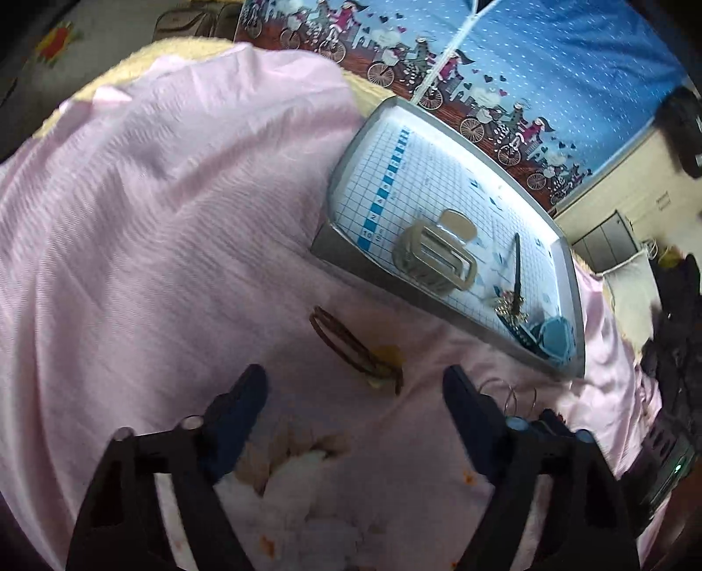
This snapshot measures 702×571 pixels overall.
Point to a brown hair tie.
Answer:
(347, 341)

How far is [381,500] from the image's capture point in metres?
0.118

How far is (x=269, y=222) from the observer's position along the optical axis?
15.9 centimetres

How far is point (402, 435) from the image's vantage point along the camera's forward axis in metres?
0.152

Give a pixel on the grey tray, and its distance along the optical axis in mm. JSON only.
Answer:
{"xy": [575, 308], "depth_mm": 284}

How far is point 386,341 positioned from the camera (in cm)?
17.2

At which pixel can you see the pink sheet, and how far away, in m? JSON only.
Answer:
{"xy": [154, 220], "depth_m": 0.115}

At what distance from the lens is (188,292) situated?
0.383ft

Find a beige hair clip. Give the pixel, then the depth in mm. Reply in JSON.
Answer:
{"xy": [435, 255], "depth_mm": 186}

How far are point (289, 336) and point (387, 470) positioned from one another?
0.098 m

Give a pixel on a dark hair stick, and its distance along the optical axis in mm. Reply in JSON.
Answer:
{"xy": [517, 268], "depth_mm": 265}

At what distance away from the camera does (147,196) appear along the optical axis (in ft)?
0.357

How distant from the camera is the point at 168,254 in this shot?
0.383 ft

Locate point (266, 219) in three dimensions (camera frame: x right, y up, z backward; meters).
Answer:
(-0.054, 0.048, -0.159)

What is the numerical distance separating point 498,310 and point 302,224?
176 mm

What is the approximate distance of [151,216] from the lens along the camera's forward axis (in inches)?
4.47

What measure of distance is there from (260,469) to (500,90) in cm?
102.1

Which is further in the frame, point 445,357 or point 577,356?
point 577,356

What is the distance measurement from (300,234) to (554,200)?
122.8 cm

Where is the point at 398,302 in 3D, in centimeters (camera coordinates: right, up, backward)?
(3.2, -0.4, -18.7)

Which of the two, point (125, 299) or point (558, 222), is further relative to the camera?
point (558, 222)

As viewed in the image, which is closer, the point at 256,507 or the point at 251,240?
the point at 256,507
